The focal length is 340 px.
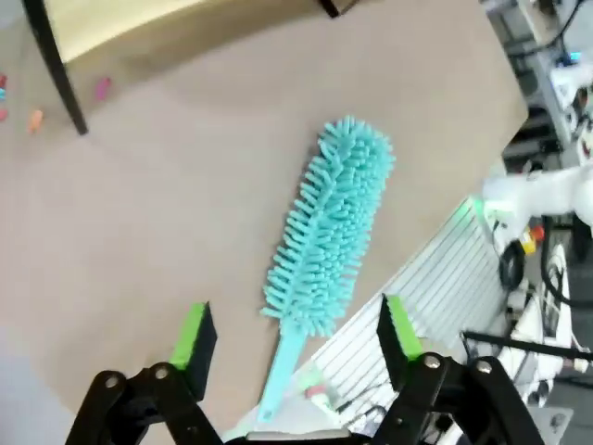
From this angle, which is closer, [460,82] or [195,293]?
[195,293]

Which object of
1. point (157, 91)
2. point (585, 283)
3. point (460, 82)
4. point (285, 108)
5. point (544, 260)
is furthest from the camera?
point (585, 283)

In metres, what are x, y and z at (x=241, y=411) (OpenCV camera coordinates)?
(-0.073, 0.240, 0.392)

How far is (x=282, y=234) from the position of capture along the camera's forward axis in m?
0.42

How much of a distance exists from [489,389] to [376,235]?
0.42 metres

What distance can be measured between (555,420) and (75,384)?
1.19 m

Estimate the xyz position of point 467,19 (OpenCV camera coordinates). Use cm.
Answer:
(42.4, -51.6, 64.7)

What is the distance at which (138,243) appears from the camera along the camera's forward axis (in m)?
0.34

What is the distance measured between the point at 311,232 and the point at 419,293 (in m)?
0.44

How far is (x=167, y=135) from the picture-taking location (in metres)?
0.36

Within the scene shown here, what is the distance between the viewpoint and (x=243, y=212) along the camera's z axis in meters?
0.40

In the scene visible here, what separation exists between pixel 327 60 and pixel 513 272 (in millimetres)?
899

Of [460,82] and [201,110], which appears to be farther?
[460,82]

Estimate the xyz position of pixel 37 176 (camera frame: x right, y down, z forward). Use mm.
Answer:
(-282, -55, 286)

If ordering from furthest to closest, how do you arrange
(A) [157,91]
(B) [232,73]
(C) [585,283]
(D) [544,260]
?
(C) [585,283]
(D) [544,260]
(B) [232,73]
(A) [157,91]

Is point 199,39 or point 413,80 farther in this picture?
point 413,80

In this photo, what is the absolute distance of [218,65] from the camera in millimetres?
381

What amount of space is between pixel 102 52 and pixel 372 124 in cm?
39.3

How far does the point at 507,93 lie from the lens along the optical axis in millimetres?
717

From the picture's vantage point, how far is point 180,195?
36.4 cm

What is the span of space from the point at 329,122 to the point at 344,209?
0.13m

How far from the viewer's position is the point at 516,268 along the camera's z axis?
3.049ft

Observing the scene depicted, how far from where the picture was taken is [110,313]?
32.5 centimetres
